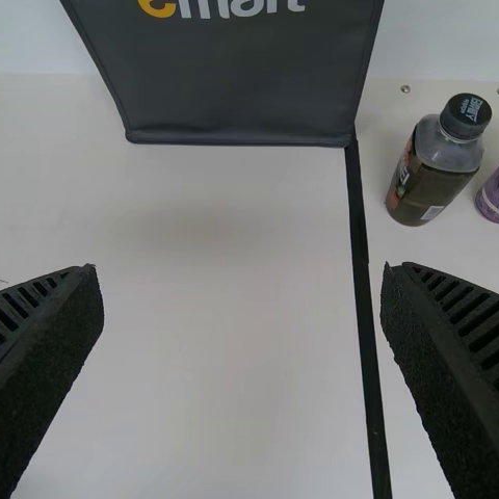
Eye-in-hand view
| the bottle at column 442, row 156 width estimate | 2.7 inches |
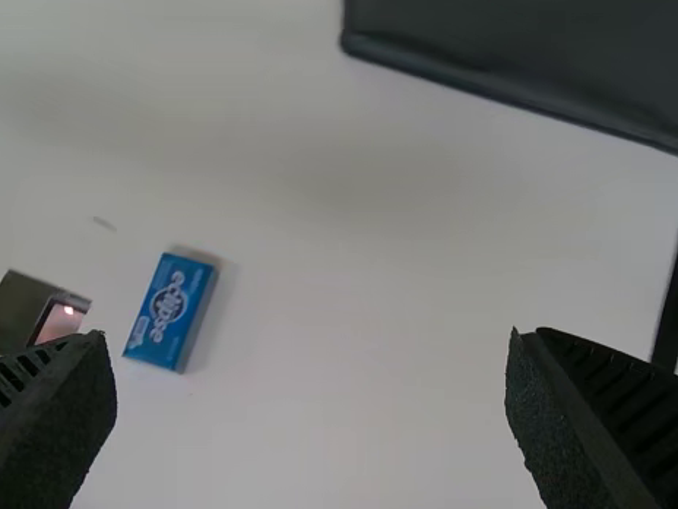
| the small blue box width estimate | 1.6 inches |
